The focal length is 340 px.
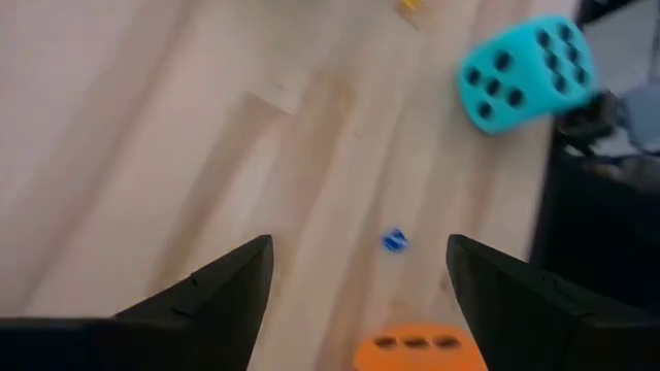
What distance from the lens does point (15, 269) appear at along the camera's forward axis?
0.191 metres

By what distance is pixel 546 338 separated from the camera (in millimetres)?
65

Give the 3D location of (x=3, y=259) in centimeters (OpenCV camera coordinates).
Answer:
(-18.8, 4.0, 18.9)

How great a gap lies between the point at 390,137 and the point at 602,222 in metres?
0.286

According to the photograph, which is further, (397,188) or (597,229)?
(597,229)

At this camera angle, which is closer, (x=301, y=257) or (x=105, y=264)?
(x=105, y=264)

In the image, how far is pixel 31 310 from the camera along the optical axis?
0.628 feet

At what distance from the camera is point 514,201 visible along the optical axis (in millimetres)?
342

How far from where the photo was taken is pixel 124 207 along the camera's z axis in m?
0.214

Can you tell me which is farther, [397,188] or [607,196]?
[607,196]

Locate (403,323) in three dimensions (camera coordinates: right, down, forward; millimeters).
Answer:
(60, 113, 280)

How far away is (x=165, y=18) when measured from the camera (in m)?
0.236

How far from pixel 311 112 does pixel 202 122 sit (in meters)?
0.084

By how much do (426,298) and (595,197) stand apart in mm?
247

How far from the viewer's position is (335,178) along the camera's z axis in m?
0.272

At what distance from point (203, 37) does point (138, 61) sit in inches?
1.90

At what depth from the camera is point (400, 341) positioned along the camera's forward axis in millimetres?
243

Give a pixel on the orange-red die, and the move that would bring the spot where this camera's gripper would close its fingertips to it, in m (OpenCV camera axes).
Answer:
(419,349), offset (0.048, 0.090, 0.115)
